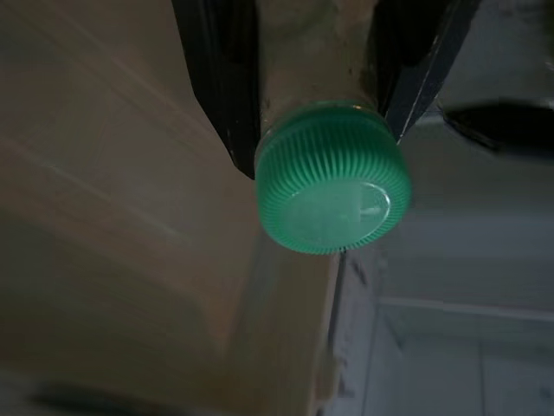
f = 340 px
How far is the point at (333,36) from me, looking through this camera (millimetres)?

about 67 mm

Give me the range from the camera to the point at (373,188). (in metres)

about 0.065 m

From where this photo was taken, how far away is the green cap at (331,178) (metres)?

about 0.061 m

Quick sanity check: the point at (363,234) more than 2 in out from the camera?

yes

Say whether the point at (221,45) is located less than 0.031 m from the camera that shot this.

no

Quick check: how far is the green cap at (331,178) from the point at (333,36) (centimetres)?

about 2.9 cm

